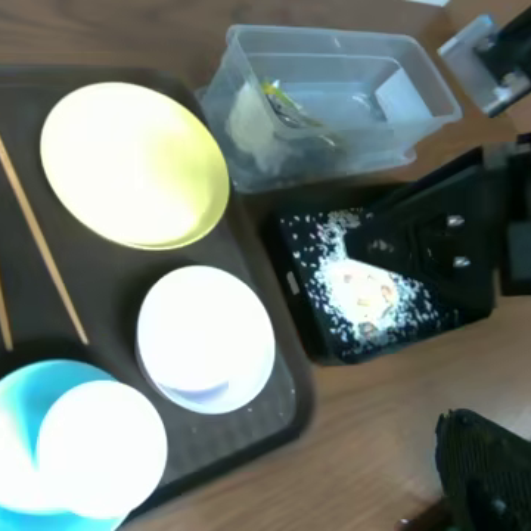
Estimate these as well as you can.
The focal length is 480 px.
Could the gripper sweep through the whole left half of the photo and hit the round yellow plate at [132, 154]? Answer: yes
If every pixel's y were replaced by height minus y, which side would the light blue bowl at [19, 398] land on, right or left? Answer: left
